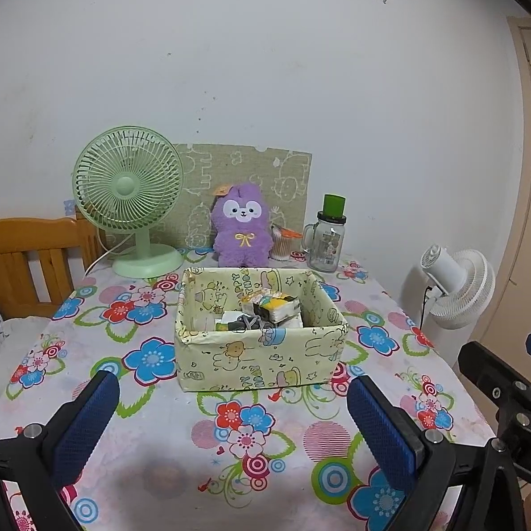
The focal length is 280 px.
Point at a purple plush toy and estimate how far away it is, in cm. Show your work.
Location: (240, 215)
Edge pixels: (215, 227), (268, 223)
Span in the image = √((268 - 215)² + (227 - 223)²) = 53 px
True span ≈ 12.7 cm
Distance = focal length × true span / span in the image = 280 × 12.7 / 53 = 67.1 cm
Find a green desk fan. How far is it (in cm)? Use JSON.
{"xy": [128, 175], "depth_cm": 43.6}
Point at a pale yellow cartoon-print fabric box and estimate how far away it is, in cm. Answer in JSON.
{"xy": [274, 356], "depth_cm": 30.4}
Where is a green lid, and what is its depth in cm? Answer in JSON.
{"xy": [334, 203], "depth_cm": 58.6}
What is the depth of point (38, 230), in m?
0.648
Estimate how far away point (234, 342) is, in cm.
28.3
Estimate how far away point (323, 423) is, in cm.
29.1
